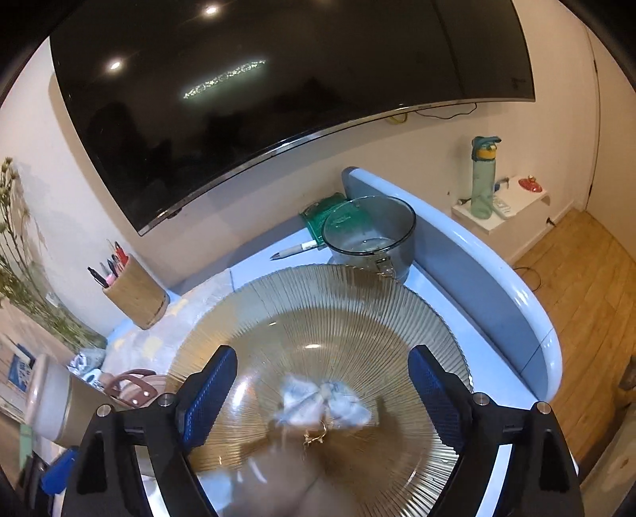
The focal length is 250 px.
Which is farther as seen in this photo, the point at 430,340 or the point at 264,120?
the point at 264,120

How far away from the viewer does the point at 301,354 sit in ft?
0.866

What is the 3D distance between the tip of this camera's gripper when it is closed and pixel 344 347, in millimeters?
136

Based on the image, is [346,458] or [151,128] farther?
[151,128]

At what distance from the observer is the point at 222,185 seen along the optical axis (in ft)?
1.259

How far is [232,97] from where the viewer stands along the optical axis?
22.2cm

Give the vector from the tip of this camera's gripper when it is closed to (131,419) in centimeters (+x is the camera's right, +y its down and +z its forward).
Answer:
(-6.4, 1.0, -7.5)

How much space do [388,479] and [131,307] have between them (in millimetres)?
463

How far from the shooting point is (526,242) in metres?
1.014

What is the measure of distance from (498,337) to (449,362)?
0.304 feet

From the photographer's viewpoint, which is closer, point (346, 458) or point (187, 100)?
point (346, 458)

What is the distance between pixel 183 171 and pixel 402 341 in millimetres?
329

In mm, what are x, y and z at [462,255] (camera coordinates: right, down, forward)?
(138, -25, 209)

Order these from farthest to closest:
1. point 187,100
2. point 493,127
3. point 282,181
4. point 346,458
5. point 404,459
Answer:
1. point 493,127
2. point 282,181
3. point 187,100
4. point 346,458
5. point 404,459

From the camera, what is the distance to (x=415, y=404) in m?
0.187

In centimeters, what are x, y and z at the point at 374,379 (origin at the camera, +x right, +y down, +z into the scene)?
(5.4, 9.7, 22.4)

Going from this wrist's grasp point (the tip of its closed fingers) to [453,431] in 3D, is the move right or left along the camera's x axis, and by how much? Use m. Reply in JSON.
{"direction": "right", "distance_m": 0.045}

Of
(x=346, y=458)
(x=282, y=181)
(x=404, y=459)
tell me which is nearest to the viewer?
(x=404, y=459)

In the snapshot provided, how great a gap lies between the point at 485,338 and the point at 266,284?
247 mm

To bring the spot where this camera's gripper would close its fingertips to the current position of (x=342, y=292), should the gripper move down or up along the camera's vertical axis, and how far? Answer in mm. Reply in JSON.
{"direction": "up", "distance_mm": 24}

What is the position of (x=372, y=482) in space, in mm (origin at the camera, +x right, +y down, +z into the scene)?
(44, 168, 150)

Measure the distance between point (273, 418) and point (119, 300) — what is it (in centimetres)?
34.5

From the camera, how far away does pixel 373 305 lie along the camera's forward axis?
0.855ft

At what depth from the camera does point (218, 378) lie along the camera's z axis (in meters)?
0.090

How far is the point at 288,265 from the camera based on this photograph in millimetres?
381

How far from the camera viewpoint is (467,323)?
0.231 metres

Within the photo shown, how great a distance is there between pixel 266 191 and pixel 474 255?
361 millimetres
